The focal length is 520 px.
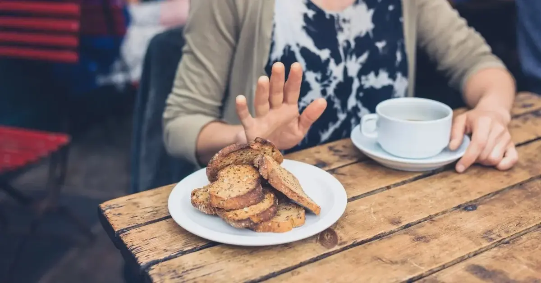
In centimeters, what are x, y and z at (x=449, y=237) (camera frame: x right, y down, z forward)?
(25, 14, 73)

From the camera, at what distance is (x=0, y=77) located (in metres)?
2.64

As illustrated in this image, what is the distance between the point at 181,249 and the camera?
28.0 inches

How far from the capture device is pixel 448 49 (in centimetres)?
139

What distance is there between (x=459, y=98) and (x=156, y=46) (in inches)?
39.3

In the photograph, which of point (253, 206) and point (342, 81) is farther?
point (342, 81)

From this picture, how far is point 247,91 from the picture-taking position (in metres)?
1.27

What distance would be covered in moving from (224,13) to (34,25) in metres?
1.34

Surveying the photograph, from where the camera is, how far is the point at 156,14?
3.52m

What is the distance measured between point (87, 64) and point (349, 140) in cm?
253

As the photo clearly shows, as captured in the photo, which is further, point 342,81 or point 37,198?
point 37,198

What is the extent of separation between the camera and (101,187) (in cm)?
264

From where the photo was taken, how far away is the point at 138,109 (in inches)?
63.7

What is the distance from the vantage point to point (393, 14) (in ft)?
4.30

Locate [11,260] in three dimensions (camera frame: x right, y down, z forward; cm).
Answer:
(-102, 47, 203)

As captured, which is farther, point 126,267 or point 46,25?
point 46,25

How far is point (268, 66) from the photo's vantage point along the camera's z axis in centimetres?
123

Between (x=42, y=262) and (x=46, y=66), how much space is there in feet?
4.24

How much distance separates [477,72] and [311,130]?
448 millimetres

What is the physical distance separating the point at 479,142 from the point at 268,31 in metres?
0.52

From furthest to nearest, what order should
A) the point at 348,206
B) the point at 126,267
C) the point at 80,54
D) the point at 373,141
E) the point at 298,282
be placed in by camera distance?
1. the point at 80,54
2. the point at 126,267
3. the point at 373,141
4. the point at 348,206
5. the point at 298,282

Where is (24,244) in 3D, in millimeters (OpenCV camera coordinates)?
(-963, 402, 2018)

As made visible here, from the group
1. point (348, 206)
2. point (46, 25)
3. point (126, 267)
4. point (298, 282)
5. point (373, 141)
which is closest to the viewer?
point (298, 282)
